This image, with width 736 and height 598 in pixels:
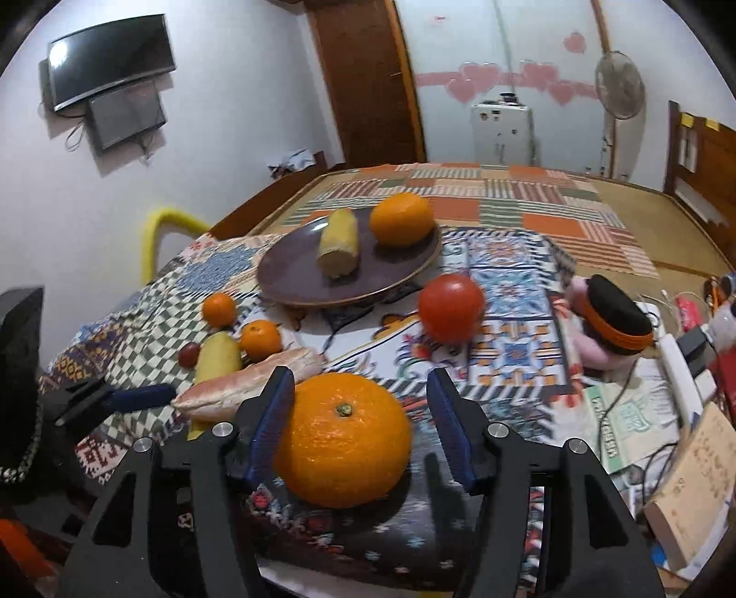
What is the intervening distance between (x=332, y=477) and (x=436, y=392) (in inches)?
2.00

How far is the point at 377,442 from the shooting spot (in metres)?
0.101

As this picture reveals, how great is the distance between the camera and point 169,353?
24.6 cm

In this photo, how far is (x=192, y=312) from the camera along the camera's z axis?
30.0 cm

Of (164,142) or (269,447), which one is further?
(164,142)

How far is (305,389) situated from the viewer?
118 mm

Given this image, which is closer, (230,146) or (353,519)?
(353,519)

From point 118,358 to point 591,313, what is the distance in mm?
647

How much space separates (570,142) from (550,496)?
2.276m

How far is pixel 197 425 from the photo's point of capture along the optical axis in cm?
13.2

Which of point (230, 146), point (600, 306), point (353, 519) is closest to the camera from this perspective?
point (353, 519)

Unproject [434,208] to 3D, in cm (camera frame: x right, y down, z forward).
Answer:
(20.2, -27.6, 82.5)

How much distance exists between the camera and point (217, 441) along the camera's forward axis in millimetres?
65

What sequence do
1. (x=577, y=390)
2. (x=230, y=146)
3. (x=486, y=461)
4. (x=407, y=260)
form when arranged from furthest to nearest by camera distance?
(x=230, y=146) → (x=407, y=260) → (x=577, y=390) → (x=486, y=461)

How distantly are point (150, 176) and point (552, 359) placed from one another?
161.1 centimetres

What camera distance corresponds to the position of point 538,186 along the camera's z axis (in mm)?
870

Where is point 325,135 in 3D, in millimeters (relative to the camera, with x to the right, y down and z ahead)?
(-426, -1679, 2568)

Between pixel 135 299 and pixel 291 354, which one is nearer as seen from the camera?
pixel 291 354

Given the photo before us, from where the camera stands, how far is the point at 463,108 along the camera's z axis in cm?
162.0

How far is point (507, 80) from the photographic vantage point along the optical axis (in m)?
1.346

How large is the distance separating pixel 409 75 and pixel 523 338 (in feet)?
6.867

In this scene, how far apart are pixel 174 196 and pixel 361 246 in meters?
1.412

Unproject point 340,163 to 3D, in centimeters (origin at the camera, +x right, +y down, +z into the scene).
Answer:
(-29.2, -145.6, 282.5)
